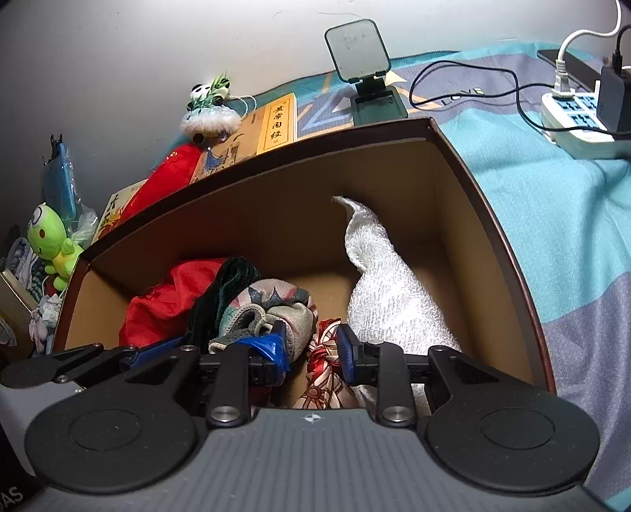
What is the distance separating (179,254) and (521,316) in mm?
243

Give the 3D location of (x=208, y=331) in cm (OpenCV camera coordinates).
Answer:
(-7.2, 5.1, 18.7)

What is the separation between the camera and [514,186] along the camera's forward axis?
21.1 centimetres

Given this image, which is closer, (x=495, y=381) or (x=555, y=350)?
(x=495, y=381)

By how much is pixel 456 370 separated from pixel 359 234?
0.399ft

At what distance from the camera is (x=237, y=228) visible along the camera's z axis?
0.708ft

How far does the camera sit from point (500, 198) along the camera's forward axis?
0.214 m

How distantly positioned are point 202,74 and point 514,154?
0.489 metres

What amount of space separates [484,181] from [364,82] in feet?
0.796

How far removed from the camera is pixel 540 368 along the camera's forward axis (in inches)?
2.45

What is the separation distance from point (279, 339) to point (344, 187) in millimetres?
111

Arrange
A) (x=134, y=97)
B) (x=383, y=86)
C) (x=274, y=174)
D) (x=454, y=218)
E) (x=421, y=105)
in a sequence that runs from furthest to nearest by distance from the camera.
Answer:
(x=134, y=97) → (x=383, y=86) → (x=421, y=105) → (x=274, y=174) → (x=454, y=218)

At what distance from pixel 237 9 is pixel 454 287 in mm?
481

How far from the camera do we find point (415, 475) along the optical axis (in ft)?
0.124

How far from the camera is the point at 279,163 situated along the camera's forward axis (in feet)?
0.584

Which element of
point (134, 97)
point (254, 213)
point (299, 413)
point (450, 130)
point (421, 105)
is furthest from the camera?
point (134, 97)

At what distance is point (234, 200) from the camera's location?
0.198 m

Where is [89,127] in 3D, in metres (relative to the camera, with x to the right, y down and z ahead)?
(-0.503, -0.289, 0.466)

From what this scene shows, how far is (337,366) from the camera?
0.581 ft

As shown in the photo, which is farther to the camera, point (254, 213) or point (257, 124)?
point (257, 124)

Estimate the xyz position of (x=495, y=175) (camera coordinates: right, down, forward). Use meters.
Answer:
(0.168, -0.075, 0.227)

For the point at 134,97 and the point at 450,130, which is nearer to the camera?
the point at 450,130

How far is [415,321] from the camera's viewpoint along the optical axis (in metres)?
0.147
